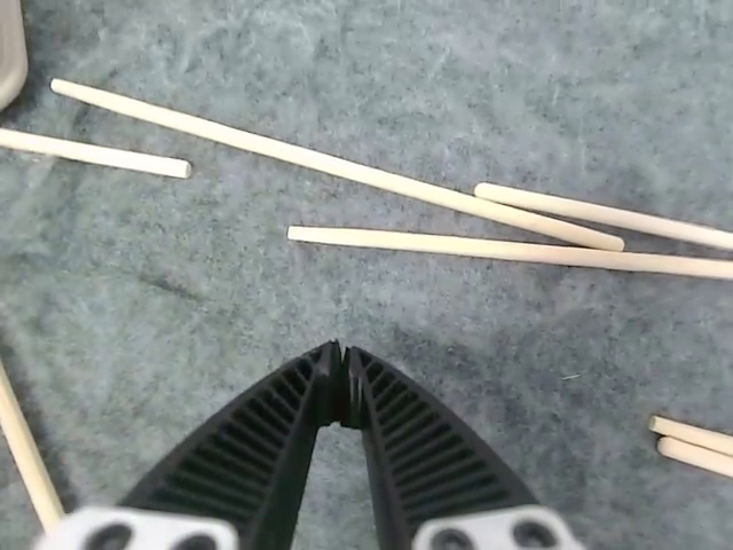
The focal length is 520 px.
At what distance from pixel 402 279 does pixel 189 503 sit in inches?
3.85

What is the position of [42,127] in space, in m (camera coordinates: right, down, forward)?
(-0.109, -0.048, 0.177)

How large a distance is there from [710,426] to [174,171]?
18.3 centimetres

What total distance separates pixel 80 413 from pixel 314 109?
12.1 cm

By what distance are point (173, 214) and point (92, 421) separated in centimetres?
6.7

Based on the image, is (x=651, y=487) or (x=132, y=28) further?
(x=132, y=28)

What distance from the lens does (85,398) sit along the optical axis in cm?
15.3

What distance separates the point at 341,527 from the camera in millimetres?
144

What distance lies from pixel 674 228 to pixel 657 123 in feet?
0.131

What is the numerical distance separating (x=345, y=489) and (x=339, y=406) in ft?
0.127

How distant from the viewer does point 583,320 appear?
0.161 m

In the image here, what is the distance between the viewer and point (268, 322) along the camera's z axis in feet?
0.525

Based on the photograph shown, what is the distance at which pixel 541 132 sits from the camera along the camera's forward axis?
0.179 m

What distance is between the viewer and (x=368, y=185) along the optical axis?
0.568ft

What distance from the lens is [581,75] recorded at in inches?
7.33

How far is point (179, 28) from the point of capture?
18.9 centimetres

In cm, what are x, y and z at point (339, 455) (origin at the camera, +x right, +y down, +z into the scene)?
(-0.7, 5.3, 15.0)

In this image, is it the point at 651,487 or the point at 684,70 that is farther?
the point at 684,70

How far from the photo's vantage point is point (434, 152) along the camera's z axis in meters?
0.177

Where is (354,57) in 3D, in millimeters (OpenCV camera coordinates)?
(-3, -76, 187)
